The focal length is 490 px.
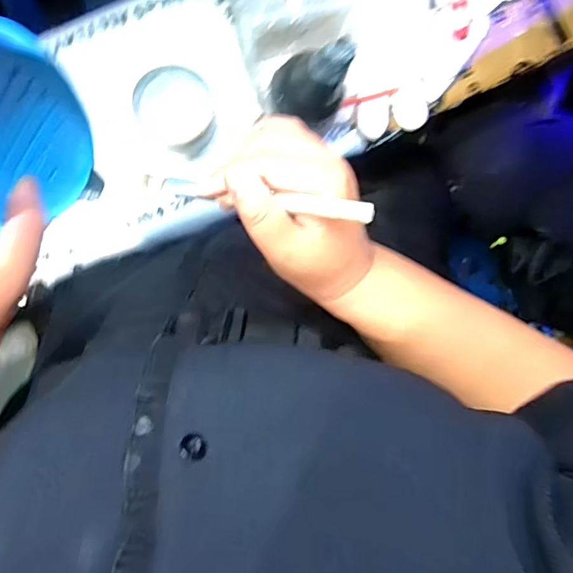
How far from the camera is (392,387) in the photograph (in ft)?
0.933

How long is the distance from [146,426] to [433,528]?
0.415 feet

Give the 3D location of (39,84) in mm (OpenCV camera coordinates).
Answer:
(-127, -104, 227)

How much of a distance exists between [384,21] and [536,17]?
0.171 m

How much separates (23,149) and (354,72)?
37.5cm

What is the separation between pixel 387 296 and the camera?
323 mm

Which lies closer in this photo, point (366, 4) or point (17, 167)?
point (17, 167)

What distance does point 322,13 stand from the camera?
1.342ft

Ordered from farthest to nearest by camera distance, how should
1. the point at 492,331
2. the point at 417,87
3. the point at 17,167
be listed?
1. the point at 417,87
2. the point at 492,331
3. the point at 17,167

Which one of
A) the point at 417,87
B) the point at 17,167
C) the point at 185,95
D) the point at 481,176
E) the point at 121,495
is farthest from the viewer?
the point at 481,176

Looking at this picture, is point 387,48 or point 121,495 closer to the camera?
point 121,495

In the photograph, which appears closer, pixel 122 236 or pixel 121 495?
pixel 121 495

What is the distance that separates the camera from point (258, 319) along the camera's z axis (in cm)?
34.3

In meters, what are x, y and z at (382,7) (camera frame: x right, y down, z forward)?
(0.102, -0.297, 0.497)

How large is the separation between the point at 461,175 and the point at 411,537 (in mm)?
632

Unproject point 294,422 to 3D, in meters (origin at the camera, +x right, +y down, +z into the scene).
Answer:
(0.003, 0.064, 0.249)

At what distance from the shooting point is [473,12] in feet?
1.702

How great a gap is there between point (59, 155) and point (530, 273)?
627mm

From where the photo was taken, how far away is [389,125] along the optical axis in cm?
52.3

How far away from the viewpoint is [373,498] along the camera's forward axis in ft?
0.737

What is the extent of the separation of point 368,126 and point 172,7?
0.817 feet

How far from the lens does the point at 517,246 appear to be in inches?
28.14

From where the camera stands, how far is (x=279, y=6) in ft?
1.293
